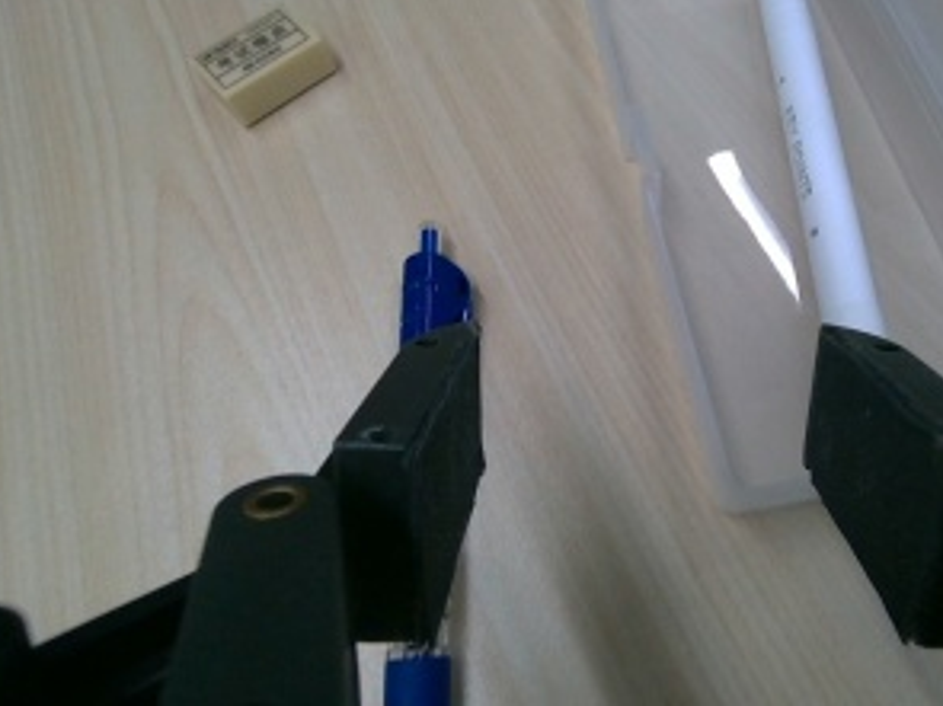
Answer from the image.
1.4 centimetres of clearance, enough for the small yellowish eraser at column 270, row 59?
no
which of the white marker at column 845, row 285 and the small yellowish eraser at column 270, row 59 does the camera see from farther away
Farther: the small yellowish eraser
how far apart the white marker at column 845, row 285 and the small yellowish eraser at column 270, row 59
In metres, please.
It's about 0.162 metres.
